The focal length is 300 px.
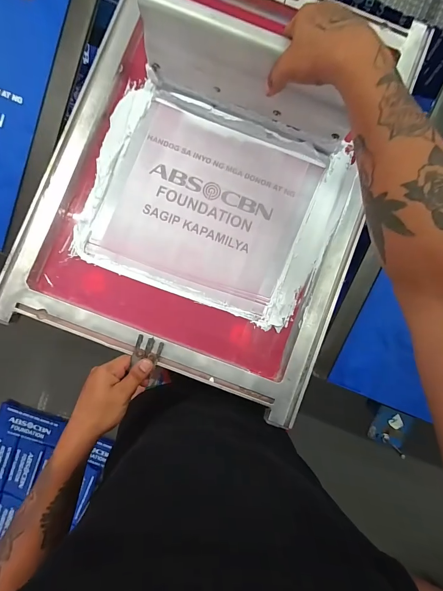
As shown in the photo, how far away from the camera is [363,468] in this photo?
0.76m

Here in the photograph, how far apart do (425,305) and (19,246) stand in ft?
1.69

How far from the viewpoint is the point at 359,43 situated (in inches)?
11.50

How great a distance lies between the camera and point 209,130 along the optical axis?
489 mm

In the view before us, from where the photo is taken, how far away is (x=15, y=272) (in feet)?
1.42

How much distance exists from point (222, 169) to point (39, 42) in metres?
0.39

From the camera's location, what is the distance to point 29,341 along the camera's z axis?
1823mm

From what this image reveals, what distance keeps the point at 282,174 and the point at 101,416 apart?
45.2 centimetres

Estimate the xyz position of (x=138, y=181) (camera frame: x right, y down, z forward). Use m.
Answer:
(-0.133, -0.181, 0.482)

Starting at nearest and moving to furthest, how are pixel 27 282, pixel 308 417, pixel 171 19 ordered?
pixel 171 19 < pixel 27 282 < pixel 308 417

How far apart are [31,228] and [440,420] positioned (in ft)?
1.76

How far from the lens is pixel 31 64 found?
0.53 metres

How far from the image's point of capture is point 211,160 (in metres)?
0.49

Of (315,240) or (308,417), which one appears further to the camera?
(308,417)

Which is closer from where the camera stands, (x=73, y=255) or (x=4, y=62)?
(x=73, y=255)

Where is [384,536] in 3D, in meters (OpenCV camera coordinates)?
(0.384, 0.573, 0.700)

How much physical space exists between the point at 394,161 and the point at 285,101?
0.723 feet

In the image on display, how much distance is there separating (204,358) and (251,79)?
0.39 m

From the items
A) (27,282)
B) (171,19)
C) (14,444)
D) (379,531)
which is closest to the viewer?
(171,19)

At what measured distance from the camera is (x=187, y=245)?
1.566ft

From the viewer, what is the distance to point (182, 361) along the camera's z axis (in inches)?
17.30

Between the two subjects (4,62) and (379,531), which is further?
(379,531)

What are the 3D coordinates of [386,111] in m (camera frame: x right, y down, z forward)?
(0.145, -0.162, 0.279)
